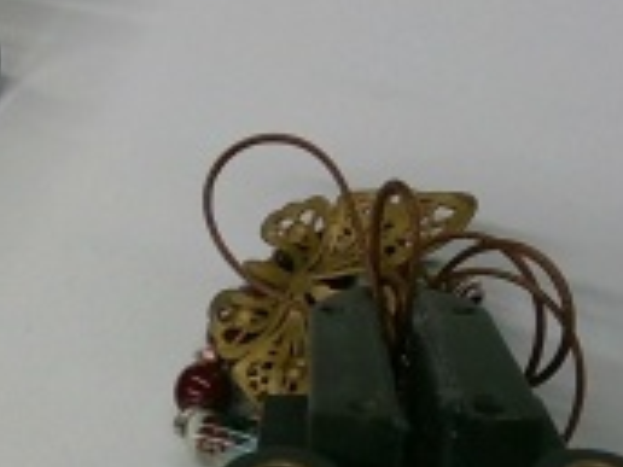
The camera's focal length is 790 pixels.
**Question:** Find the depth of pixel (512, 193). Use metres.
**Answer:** About 0.145 metres.

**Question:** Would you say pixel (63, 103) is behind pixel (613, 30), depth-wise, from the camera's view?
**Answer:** Yes.

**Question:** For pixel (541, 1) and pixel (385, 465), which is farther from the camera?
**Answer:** Pixel (541, 1) lies farther out.

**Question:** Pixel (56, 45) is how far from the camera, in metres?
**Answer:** Pixel (56, 45) sits about 0.200 metres away.

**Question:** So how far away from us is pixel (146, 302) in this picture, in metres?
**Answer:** Close to 0.152 metres.

